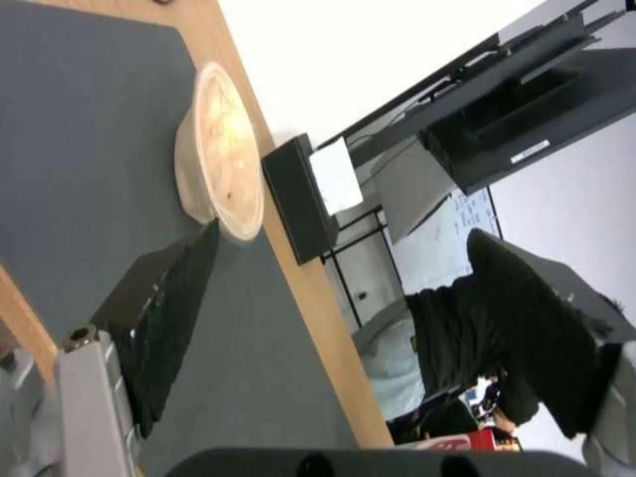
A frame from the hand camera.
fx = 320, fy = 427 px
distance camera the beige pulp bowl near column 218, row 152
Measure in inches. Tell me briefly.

Approximately 18.1 inches.

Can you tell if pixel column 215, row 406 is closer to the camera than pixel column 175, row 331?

No

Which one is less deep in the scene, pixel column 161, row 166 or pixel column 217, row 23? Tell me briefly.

Going with pixel column 161, row 166.

